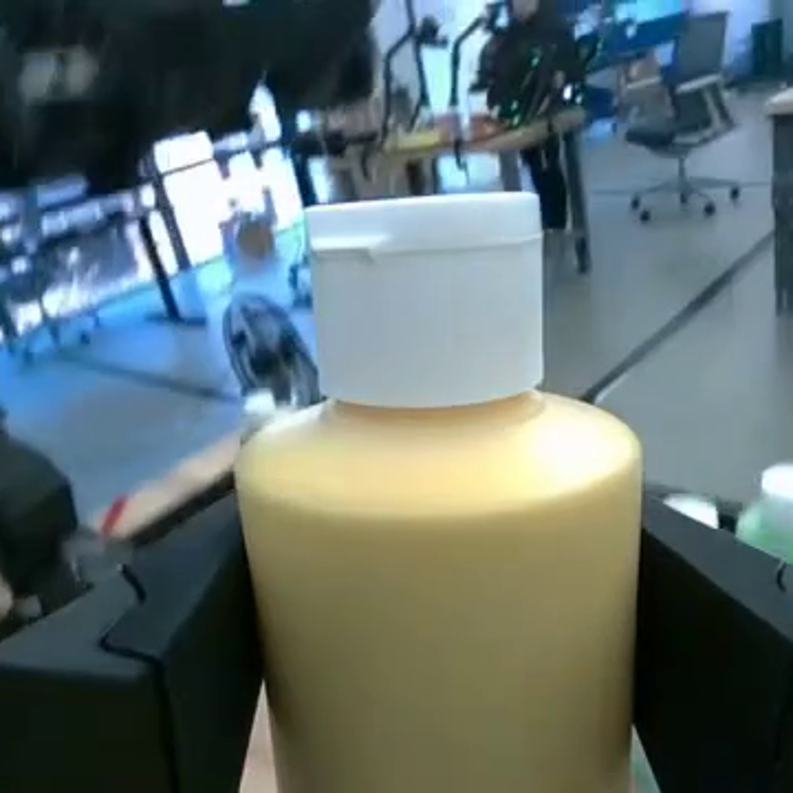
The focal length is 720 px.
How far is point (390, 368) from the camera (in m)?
0.073
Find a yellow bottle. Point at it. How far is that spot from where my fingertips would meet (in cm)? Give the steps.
Where the fingertips would meet: at (447, 514), depth ~ 10.9 cm
Yellow bottle: at (443, 560), depth ~ 6.8 cm
Forward = object depth - fingertip depth = 6.8 - 10.9 = -4.1 cm
Right of the fingertips ~ -0.4 cm
Down from the fingertips ~ -0.3 cm
Straight-line distance = sqrt(forward**2 + right**2 + down**2) = sqrt((-4.1)**2 + (-0.4)**2 + (-0.3)**2) = 4.1 cm
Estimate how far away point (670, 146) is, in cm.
446.8
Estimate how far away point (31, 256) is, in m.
4.495
